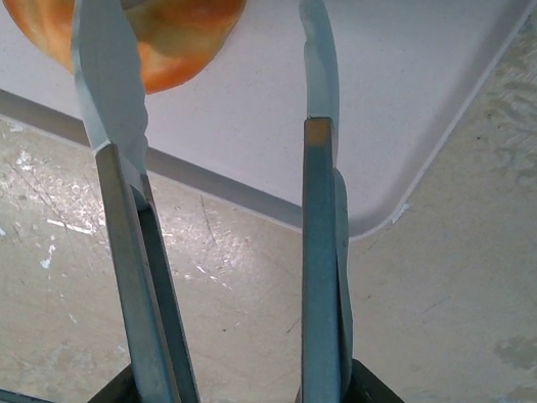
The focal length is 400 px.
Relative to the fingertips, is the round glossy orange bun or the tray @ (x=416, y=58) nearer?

Of the round glossy orange bun and the tray, the manipulator's fingertips sit nearer to the round glossy orange bun.

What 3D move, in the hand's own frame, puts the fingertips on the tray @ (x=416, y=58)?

The hand-frame displacement from the fingertips to the tray @ (x=416, y=58) is 8.2 cm right, 6.3 cm up and 14.0 cm forward.

